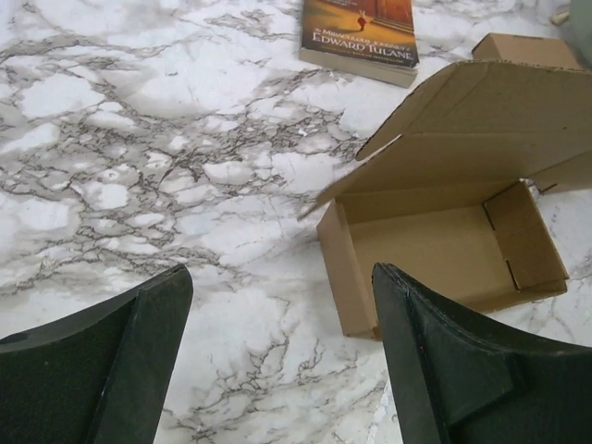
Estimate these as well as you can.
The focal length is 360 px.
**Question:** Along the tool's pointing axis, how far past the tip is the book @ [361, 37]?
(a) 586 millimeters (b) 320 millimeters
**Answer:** (b) 320 millimeters

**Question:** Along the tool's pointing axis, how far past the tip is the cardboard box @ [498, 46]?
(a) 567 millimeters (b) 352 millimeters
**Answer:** (b) 352 millimeters

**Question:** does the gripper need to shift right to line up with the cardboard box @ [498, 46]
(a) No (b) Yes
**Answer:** (b) Yes

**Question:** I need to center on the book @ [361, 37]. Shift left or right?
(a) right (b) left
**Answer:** (a) right

